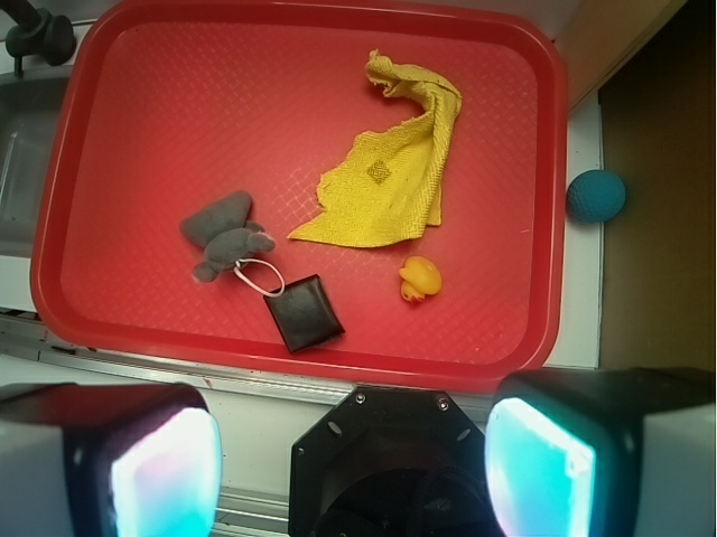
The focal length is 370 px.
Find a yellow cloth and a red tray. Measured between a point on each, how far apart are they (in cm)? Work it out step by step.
Yellow cloth: pixel (391, 185), depth ≈ 28.8 cm
Red tray: pixel (136, 324), depth ≈ 28.7 cm
Offset across the image ≈ 23.0 cm
Depth offset = 28.8 - 28.7 = 0.1 cm
Straight-line distance = sqrt(offset across the image^2 + depth offset^2) = sqrt(23.0^2 + 0.1^2) = 23.0 cm
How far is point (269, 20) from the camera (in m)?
0.30
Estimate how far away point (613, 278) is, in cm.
27.3
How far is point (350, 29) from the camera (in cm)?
30.3
